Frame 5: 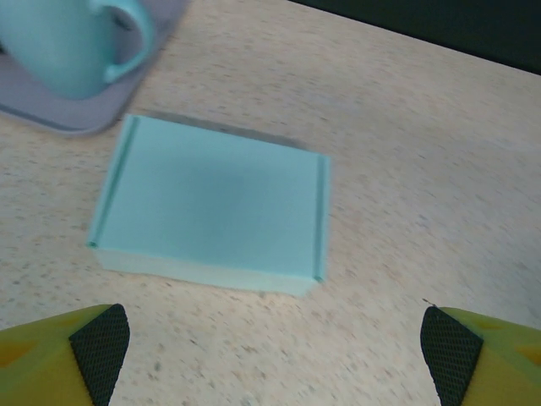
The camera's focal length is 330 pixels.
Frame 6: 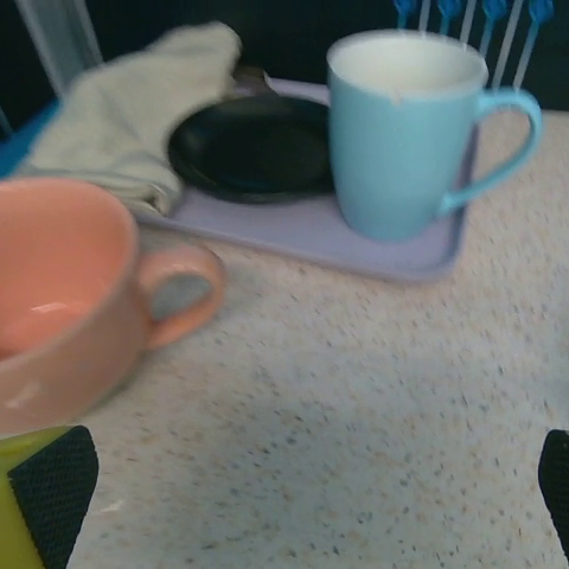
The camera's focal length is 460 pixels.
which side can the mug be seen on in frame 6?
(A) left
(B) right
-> (B) right
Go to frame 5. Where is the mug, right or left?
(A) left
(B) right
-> (A) left
